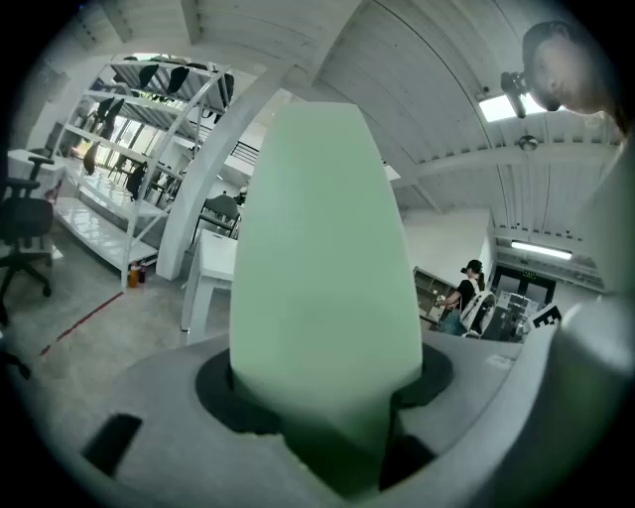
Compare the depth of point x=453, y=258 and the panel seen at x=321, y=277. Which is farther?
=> point x=453, y=258
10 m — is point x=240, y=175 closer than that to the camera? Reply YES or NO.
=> YES
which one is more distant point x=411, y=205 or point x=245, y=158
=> point x=245, y=158
